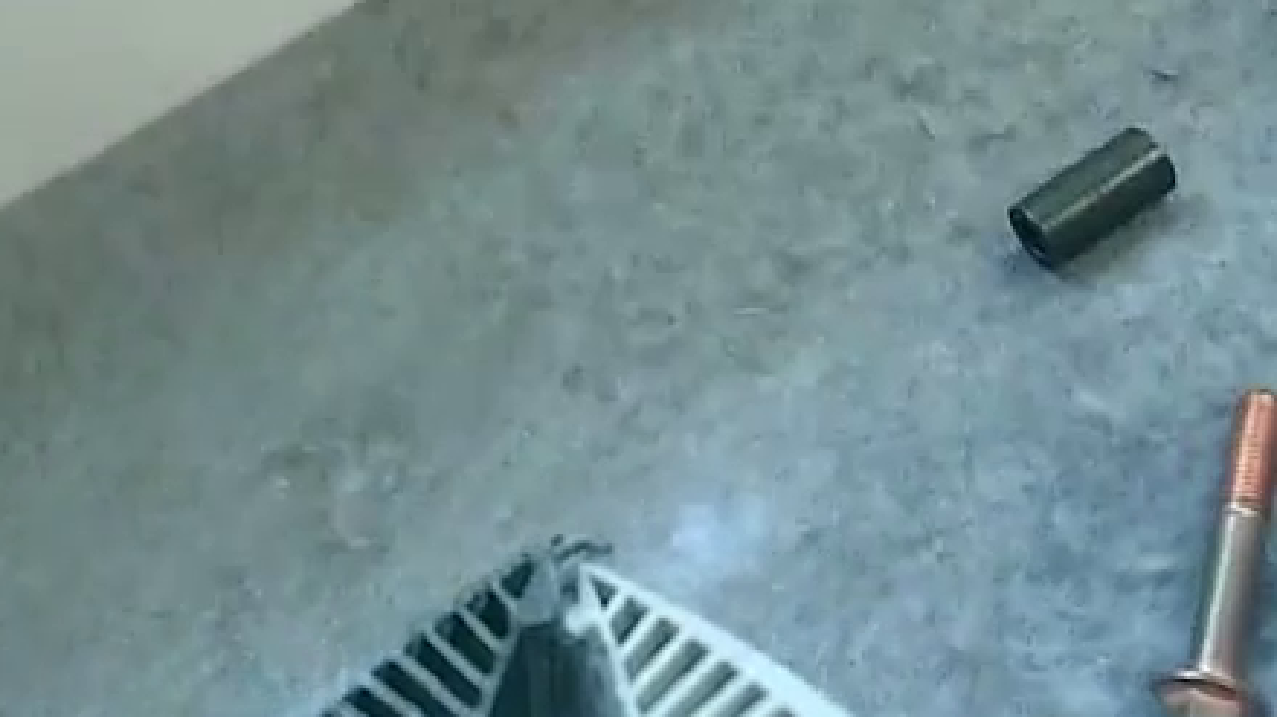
Q1. How wide is the loose sleeve, for grasping purposes?
A1. 1.8 cm.

Q2. How far off is the loose sleeve from whoever took this picture?
A. 61.0 cm
B. 29.8 cm
C. 14.6 cm
D. 7.1 cm
A2. B.

